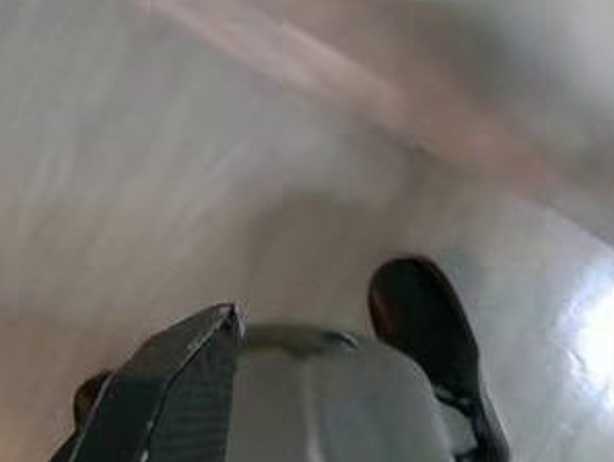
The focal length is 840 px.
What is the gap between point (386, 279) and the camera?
0.640 meters

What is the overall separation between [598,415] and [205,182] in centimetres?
35.9

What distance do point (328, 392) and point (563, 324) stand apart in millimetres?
375

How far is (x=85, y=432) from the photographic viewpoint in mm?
85

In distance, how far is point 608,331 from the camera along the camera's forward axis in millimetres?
615

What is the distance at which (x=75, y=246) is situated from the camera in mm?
703

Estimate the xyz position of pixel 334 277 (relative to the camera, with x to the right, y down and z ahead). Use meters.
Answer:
(0.023, 0.037, 0.662)

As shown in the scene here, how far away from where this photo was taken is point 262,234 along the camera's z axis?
0.670 metres

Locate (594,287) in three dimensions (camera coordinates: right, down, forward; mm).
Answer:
(222, 44, 616)

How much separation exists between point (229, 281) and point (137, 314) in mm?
82

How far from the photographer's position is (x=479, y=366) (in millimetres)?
630

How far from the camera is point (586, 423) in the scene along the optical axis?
24.10 inches

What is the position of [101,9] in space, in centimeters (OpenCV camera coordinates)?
(-16.5, -18.1, 69.7)

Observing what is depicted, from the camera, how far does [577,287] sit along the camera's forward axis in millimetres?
618

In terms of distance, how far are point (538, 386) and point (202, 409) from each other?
56.4cm

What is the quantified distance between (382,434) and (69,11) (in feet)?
1.696

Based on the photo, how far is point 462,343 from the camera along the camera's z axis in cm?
62.1
